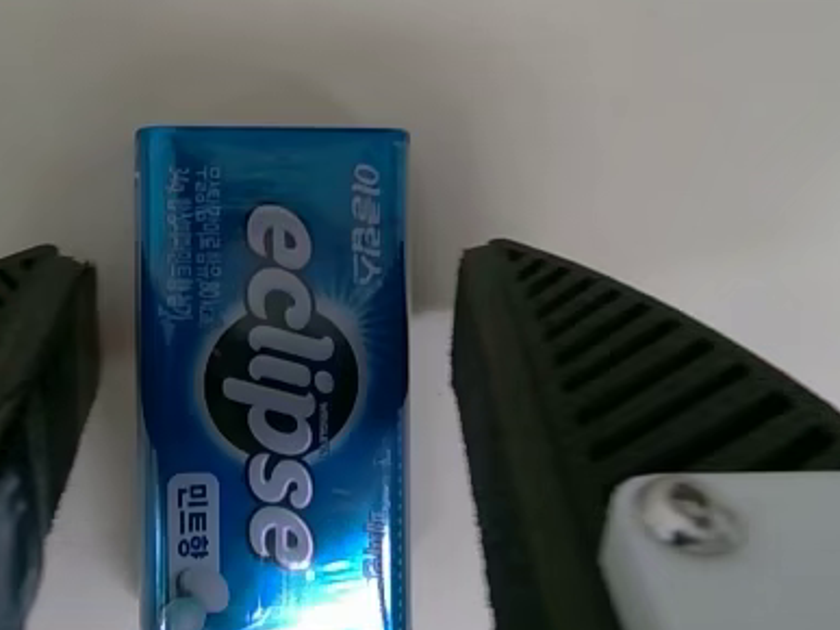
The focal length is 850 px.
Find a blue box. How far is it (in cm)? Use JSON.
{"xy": [272, 229], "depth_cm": 11.9}
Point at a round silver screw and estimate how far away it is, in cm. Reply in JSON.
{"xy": [682, 515], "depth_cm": 6.7}
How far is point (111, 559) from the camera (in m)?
0.136
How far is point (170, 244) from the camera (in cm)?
11.6
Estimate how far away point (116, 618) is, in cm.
13.6
